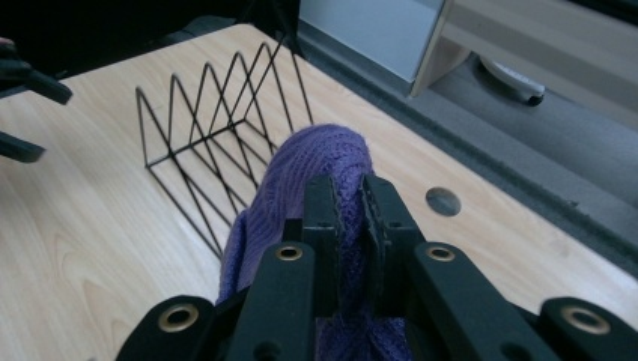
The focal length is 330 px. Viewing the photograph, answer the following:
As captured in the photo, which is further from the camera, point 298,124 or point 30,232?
point 298,124

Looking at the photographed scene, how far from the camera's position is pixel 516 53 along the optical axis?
3.881ft

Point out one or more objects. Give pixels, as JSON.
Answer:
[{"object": "purple beanie", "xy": [301, 173]}]

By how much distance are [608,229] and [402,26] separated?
1.13 meters

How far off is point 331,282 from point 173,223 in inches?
13.72

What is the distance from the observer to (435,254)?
0.07 m

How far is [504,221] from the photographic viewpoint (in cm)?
43.6

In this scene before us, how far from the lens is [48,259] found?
1.110 feet

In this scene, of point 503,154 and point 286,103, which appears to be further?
point 503,154

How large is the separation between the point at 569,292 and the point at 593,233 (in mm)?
1091

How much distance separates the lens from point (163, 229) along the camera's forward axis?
375 millimetres

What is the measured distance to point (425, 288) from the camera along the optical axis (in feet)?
0.21

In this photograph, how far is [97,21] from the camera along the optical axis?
51.45 inches

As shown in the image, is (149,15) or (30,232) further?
(149,15)

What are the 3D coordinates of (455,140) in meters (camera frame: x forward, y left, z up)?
(1.418, -0.599, 0.177)

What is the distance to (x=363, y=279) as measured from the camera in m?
0.09

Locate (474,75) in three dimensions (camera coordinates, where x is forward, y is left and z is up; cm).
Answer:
(175.6, -84.9, 57.0)
